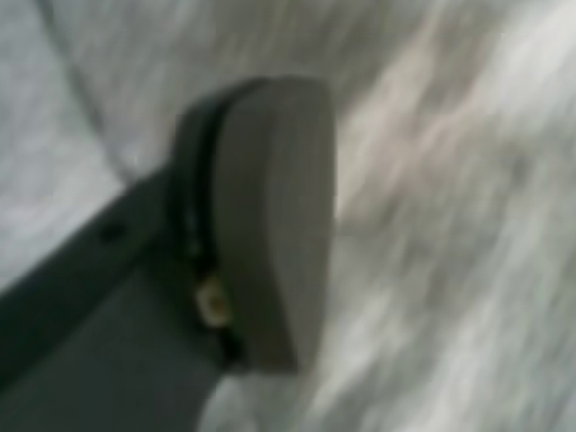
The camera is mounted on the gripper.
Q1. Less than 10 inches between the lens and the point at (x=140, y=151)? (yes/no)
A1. yes

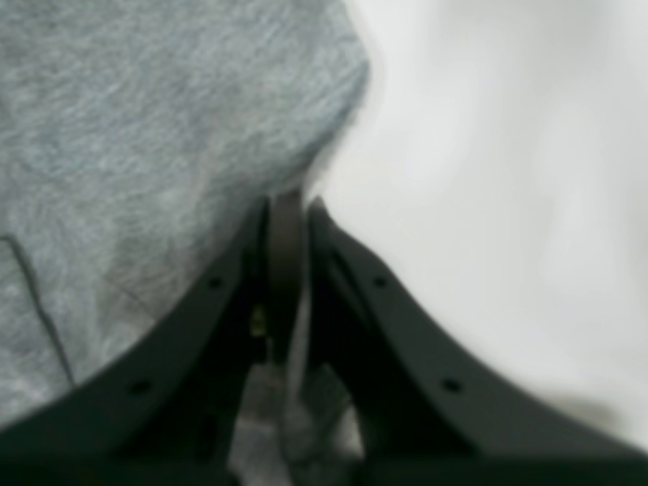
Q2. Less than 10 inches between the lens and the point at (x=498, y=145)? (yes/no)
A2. yes

